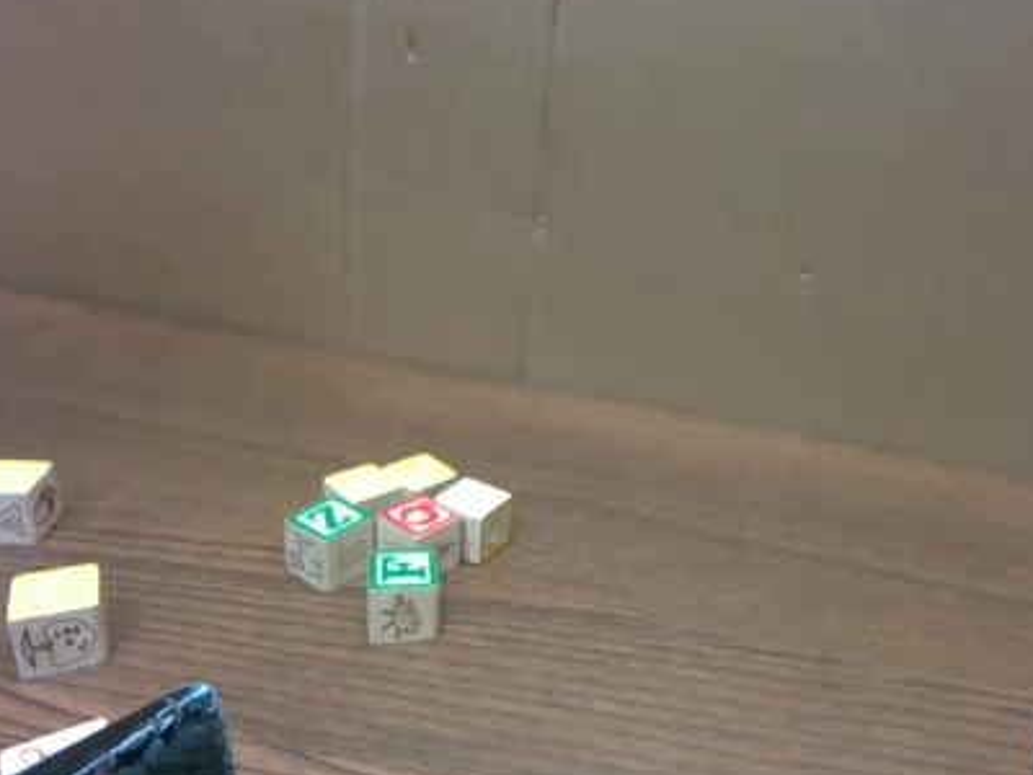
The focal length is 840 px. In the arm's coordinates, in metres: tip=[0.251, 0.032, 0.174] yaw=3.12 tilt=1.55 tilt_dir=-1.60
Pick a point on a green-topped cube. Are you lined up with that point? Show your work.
Green-topped cube: at (404, 592)
Spot straight below the gripper: below the picture
Error right in the picture: about -0.079 m
Error up in the picture: about 0.230 m
Picture right, in the arm's axes = (cos(yaw), sin(yaw)) = (cos(3.12), sin(3.12)) = (-1.000, 0.022)
Picture up, in the arm's axes = (-sin(yaw), cos(yaw)) = (-0.022, -1.000)
Move = error right * picture right + error up * picture up = -0.079 * (-1.000, 0.022) + 0.230 * (-0.022, -1.000) = (0.074, -0.232) m
Goal = tip + move = (0.251, 0.032) + (0.074, -0.232) = (0.325, -0.200) m
Distance to move = sqrt(0.074^2 + (-0.232)^2) = 0.244 m
Lined up (within 0.02 m)? 0.244 >= 0.02, so no
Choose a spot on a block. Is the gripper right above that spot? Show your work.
Block: at (58, 610)
Spot straight below the gripper: below the picture
Error right in the picture: about -0.205 m
Error up in the picture: about 0.190 m
Picture right, in the arm's axes = (cos(yaw), sin(yaw)) = (cos(3.12), sin(3.12)) = (-1.000, 0.022)
Picture up, in the arm's axes = (-sin(yaw), cos(yaw)) = (-0.022, -1.000)
Move = error right * picture right + error up * picture up = -0.205 * (-1.000, 0.022) + 0.190 * (-0.022, -1.000) = (0.201, -0.195) m
Goal = tip + move = (0.251, 0.032) + (0.201, -0.195) = (0.452, -0.163) m
Distance to move = sqrt(0.201^2 + (-0.195)^2) = 0.280 m
Lined up (within 0.02 m)? 0.280 >= 0.02, so no
